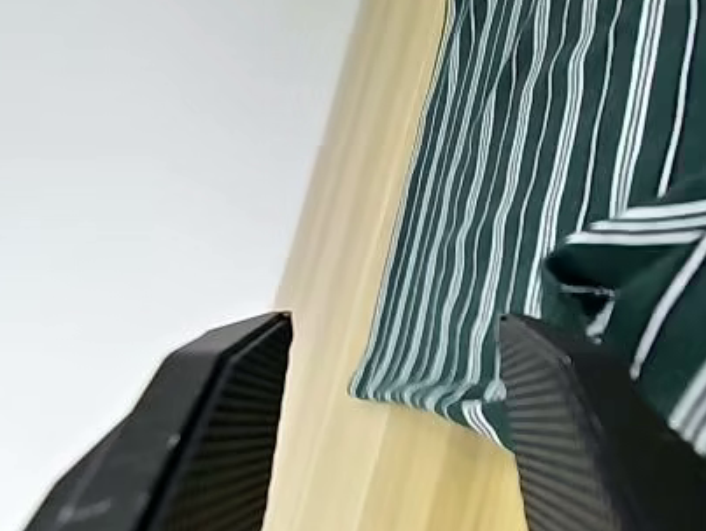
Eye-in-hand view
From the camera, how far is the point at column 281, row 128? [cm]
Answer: ~70.6 cm
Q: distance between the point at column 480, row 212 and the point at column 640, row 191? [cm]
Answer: ~11.3 cm
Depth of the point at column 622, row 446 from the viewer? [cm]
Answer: ~6.0 cm
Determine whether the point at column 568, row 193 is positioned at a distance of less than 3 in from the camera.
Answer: no
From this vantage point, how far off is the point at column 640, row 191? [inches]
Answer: ~6.2 in
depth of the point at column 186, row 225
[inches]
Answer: ~25.8 in
